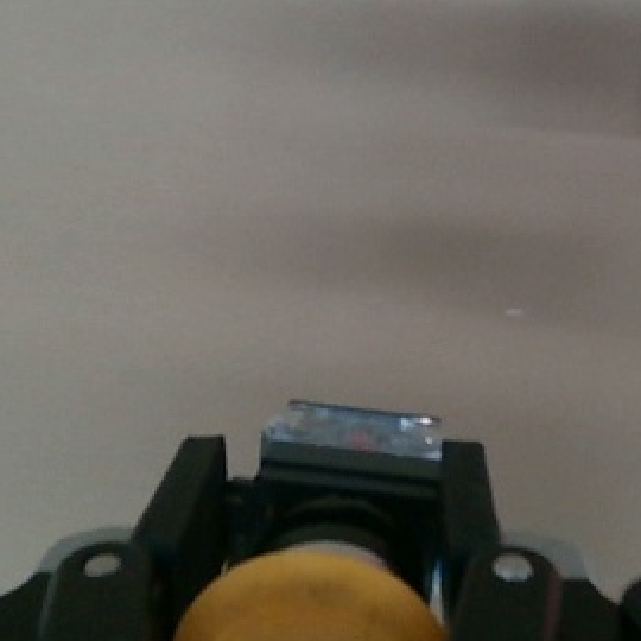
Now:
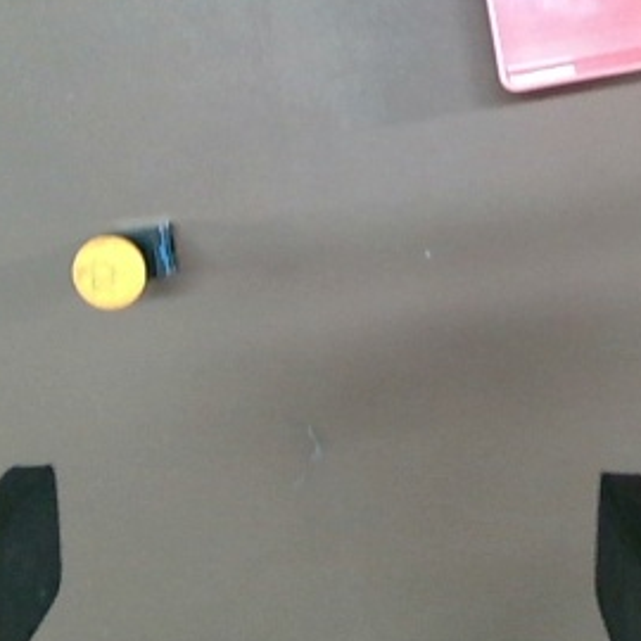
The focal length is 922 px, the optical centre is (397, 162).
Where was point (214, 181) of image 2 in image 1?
[244, 135]
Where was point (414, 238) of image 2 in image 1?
[502, 286]
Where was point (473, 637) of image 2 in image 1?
out of view
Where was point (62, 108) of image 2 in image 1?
out of view
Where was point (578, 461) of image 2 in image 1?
hidden
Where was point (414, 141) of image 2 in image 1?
[541, 156]
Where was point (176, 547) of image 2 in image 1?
hidden
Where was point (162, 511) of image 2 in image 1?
[91, 516]
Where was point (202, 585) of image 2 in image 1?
hidden
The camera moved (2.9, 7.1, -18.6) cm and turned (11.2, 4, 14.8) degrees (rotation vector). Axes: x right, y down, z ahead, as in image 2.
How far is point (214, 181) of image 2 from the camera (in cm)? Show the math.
Same point in image 1: (244, 135)
Lens distortion: small
Without the rotation = (244, 135) rotated by (-11.2, -4, -14.8) degrees = (196, 366)
Disparity in y = 366 − 181 = 185 px
Pixels from centre = 366 − 162 = 204 px
Depth = (focal length × move down − pixels from centre × move ahead) / disparity = (922 × 7.1 − 204 × (-18.6)) / 185 = (6546.2 − (-3794.4)) / 185 = 10340.6 / 185 = 55.9 cm
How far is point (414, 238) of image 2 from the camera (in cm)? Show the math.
Same point in image 1: (502, 286)
Lens distortion: small
Without the rotation = (502, 286) rotated by (-11.2, -4, -14.8) degrees = (494, 449)
Disparity in y = 449 − 238 = 211 px
Pixels from centre = 449 − 162 = 287 px
Depth = (focal length × move down − pixels from centre × move ahead) / disparity = (922 × 7.1 − 287 × (-18.6)) / 211 = (6546.2 − (-5338.2)) / 211 = 11884.4 / 211 = 56.3 cm
